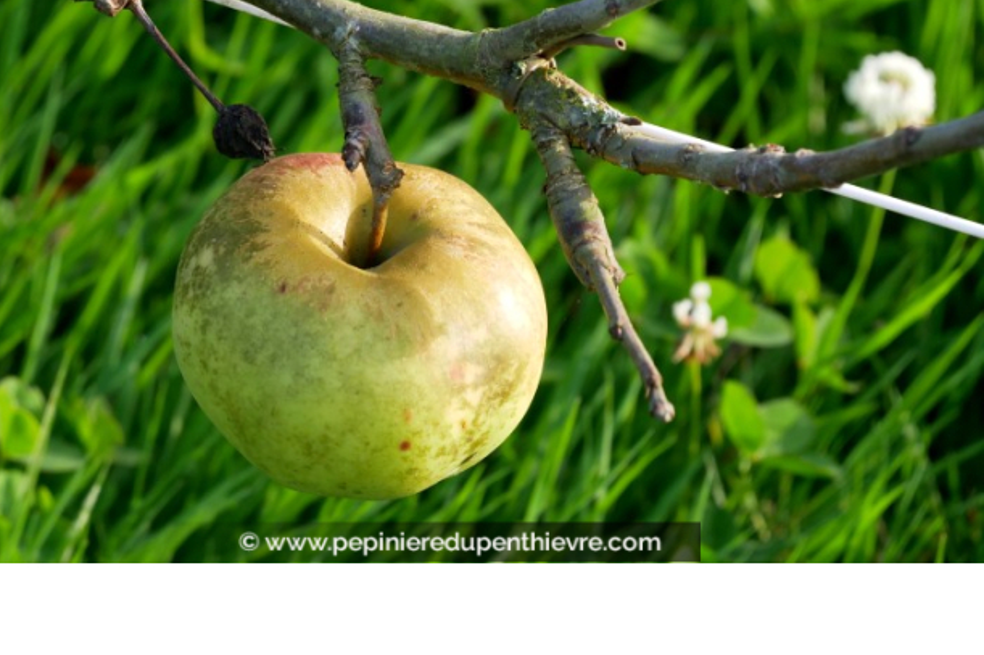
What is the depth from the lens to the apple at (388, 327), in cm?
112.1
